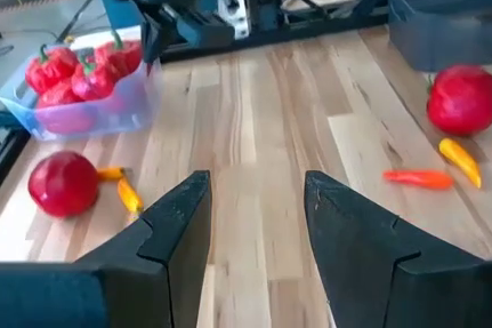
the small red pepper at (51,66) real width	73 mm
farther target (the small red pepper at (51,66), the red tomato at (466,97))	The small red pepper
